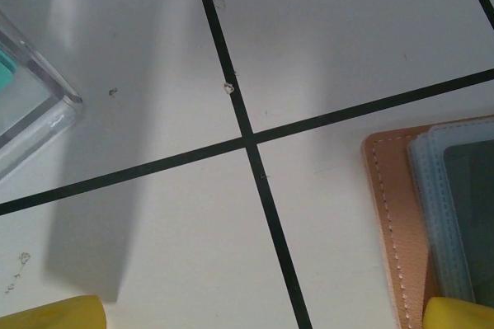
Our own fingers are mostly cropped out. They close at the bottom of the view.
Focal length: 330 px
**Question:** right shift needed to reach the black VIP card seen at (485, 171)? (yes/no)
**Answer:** Yes.

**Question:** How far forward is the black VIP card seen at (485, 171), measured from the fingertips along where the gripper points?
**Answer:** 0.021 meters.

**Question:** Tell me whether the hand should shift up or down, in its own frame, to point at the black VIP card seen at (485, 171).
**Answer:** Up.

